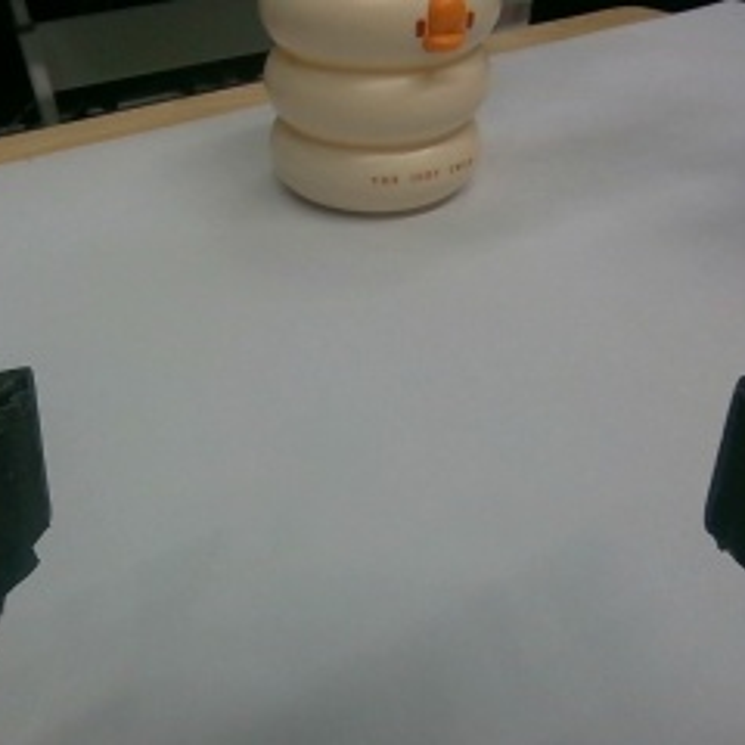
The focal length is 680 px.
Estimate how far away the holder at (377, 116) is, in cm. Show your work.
Real span ~ 8.9 cm
Opposite edges: (274, 107), (479, 107)
Apparent span = 479 - 274 = 205 px
Depth = focal length * real span / apparent span = 680 * 8.9 / 205 = 29.5 cm
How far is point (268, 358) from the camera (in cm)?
24.1
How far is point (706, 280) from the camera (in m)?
0.268
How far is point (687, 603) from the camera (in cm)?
16.5
